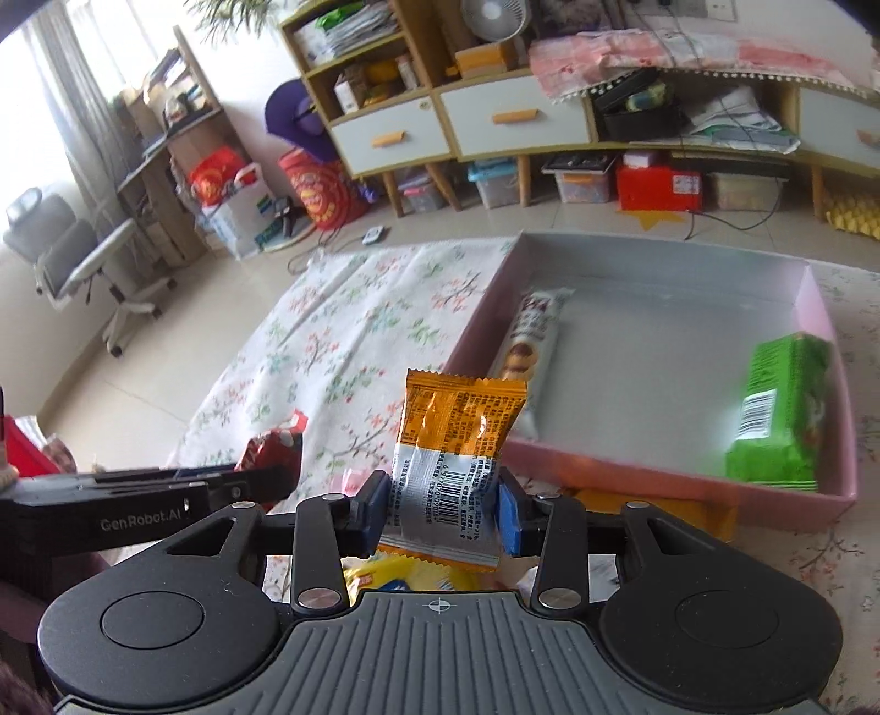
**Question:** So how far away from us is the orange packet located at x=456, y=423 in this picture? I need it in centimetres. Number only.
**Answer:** 12.9

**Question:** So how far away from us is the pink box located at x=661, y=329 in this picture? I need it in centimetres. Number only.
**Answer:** 27.7

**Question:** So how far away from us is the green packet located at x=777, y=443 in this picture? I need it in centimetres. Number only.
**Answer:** 15.1

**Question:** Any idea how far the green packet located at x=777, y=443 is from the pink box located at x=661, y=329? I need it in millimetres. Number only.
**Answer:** 143

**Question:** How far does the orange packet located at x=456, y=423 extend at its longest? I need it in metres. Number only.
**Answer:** 0.060

